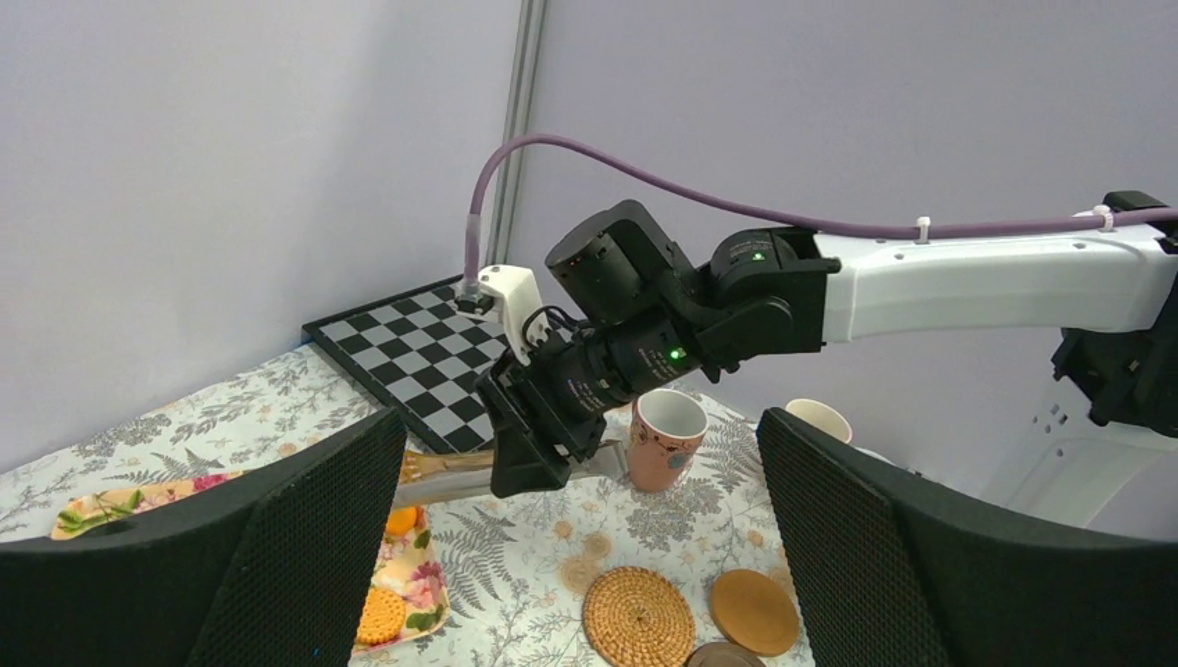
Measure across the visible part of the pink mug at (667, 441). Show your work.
Physical size ≈ 7.5 cm
Opposite edges: (629, 437), (698, 446)
Size in the image = √((698 - 629)² + (446 - 437)²) = 70 px
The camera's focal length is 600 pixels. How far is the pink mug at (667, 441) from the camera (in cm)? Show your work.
Depth = focal length · physical size / size in the image = 600 · 7.5 / 70 = 64.3 cm
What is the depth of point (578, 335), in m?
0.415
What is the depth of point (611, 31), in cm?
80.9
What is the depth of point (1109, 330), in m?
0.341
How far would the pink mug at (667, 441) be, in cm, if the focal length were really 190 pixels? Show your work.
Depth = focal length · physical size / size in the image = 190 · 7.5 / 70 = 20.4 cm
